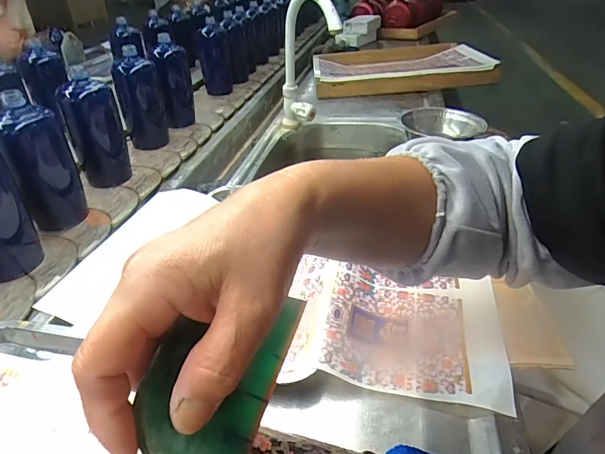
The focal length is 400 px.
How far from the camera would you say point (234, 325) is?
0.158m

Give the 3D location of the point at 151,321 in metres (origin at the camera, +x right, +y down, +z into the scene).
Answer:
(-0.058, 0.036, 0.153)

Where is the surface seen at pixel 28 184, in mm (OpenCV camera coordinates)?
(-387, -61, 568)

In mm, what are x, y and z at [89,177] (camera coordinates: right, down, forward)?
(-380, -88, 716)

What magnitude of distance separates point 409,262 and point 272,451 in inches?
5.68

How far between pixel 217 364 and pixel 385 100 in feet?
3.567

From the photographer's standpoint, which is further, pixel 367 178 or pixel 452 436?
pixel 452 436

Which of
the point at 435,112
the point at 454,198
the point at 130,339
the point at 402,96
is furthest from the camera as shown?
the point at 402,96

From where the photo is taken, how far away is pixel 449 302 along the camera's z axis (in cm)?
44.9

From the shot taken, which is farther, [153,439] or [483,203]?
[483,203]

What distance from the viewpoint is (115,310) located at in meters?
0.151

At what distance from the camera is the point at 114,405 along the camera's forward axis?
0.151m

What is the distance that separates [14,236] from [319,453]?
1.619 ft

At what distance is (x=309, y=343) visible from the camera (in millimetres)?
398

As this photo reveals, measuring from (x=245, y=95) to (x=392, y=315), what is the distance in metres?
0.905

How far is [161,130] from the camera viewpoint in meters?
0.860

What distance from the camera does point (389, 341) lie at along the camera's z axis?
411mm

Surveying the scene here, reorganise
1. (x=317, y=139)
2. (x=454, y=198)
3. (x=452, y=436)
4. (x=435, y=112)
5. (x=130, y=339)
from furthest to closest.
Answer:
1. (x=317, y=139)
2. (x=435, y=112)
3. (x=452, y=436)
4. (x=454, y=198)
5. (x=130, y=339)

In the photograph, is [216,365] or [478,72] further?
[478,72]

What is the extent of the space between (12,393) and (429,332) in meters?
0.393

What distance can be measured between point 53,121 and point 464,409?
608 mm

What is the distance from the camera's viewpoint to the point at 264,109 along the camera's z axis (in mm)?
1120

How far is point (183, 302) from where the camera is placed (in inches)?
6.19
